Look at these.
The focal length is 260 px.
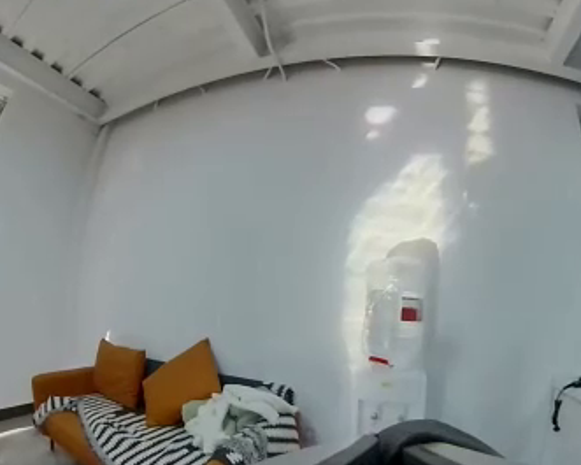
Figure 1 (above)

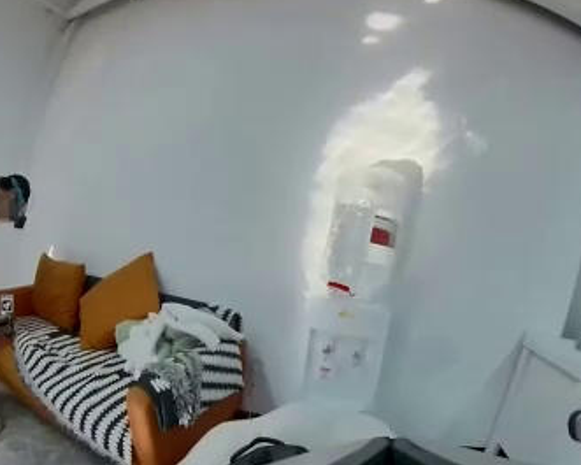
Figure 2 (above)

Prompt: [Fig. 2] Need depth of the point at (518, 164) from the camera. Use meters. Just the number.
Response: 0.99

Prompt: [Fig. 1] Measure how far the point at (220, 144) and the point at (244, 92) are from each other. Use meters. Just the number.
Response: 0.45

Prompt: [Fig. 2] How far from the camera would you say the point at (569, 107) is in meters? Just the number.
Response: 0.93

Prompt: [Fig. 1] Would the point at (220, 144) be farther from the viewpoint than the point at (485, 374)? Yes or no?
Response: Yes.

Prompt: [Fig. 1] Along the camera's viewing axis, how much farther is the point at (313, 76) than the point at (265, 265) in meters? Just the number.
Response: 0.31

